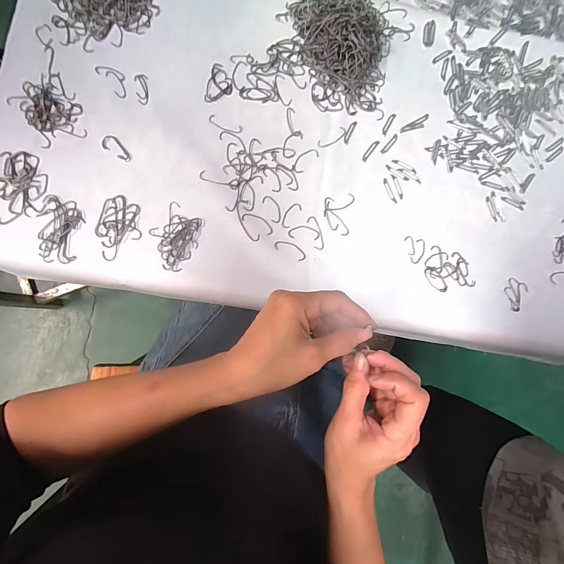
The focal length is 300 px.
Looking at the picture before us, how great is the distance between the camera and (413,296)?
1.223ft

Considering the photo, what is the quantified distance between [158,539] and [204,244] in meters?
0.296

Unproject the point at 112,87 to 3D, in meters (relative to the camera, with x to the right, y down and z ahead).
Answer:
(-0.199, -0.229, 0.357)

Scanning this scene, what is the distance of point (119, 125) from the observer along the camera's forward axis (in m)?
0.354

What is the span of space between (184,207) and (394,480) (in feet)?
4.151

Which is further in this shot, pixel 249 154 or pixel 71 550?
pixel 249 154

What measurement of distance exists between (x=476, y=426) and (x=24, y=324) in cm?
135.9

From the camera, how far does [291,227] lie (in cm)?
36.6

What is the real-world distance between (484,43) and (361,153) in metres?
0.235

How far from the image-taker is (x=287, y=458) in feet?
1.114

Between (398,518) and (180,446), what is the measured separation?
1.184 m

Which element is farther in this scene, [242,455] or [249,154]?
[249,154]

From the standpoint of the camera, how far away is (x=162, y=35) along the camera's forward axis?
37.4 centimetres

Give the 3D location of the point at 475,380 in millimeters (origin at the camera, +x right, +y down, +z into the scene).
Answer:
(745, 381, 1172)

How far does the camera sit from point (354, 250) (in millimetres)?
370

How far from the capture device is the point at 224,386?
0.224 metres

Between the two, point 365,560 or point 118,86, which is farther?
point 118,86

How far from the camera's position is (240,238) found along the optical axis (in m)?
0.357

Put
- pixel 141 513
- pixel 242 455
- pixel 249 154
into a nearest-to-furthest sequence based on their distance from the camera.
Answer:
pixel 141 513 < pixel 242 455 < pixel 249 154

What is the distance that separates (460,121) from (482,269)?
195 millimetres

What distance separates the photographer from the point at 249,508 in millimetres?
323

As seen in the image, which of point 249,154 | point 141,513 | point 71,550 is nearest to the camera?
point 71,550

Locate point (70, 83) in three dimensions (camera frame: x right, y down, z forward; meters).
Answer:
(-0.248, -0.234, 0.357)
